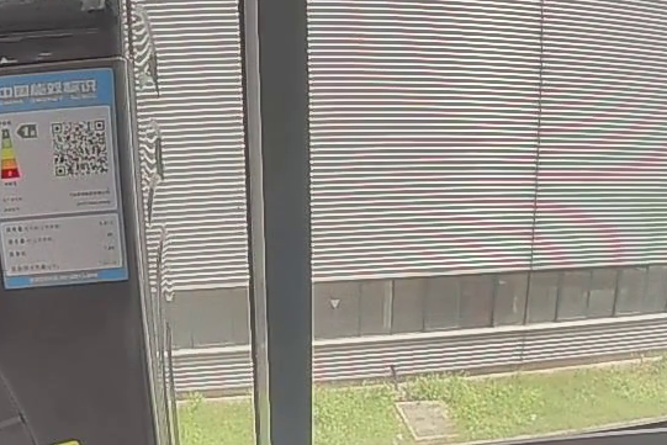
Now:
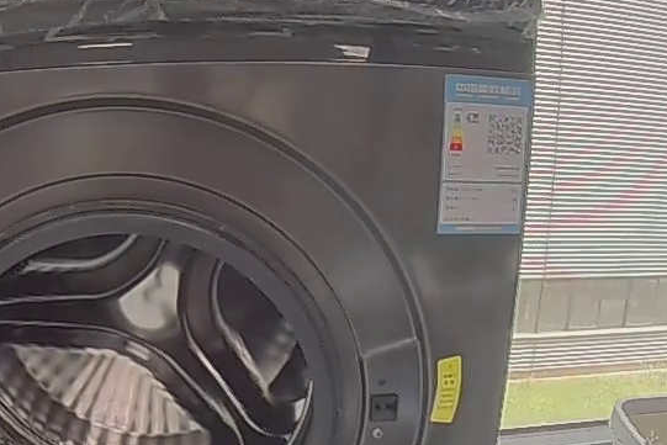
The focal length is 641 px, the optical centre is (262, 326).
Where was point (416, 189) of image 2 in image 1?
out of view
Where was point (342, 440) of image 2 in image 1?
out of view
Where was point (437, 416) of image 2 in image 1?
out of view
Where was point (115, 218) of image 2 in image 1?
out of view
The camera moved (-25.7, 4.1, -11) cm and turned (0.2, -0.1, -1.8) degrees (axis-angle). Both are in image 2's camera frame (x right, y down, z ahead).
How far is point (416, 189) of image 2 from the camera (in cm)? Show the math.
In image 1: out of view, so can't triangulate
Estimated depth ≈ 42.7 cm
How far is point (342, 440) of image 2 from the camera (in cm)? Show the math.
In image 1: out of view, so can't triangulate
Estimated depth ≈ 49.2 cm
